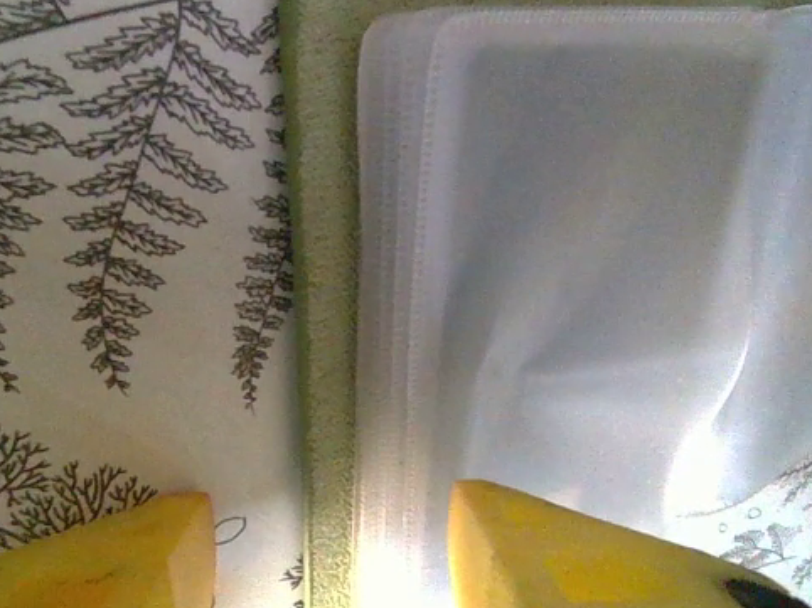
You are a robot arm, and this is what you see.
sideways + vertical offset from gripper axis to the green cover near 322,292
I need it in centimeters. Left by 0.1 cm, up by 3.1 cm
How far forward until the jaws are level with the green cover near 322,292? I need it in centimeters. 0.9 cm
